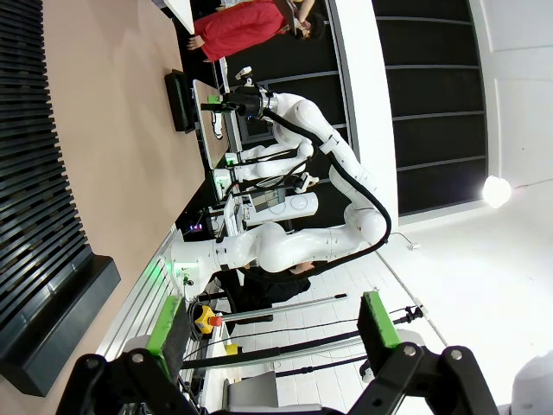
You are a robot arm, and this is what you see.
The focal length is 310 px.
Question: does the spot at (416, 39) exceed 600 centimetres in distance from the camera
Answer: No.

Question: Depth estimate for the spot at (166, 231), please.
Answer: Around 62 centimetres.

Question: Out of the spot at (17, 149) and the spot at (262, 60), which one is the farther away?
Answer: The spot at (262, 60).

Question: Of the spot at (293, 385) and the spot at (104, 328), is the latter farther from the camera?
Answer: No.

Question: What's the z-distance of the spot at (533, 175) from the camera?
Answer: Around 394 centimetres.

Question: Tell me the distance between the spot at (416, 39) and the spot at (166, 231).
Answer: Around 531 centimetres.

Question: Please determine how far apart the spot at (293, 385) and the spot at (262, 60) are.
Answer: Around 441 centimetres.

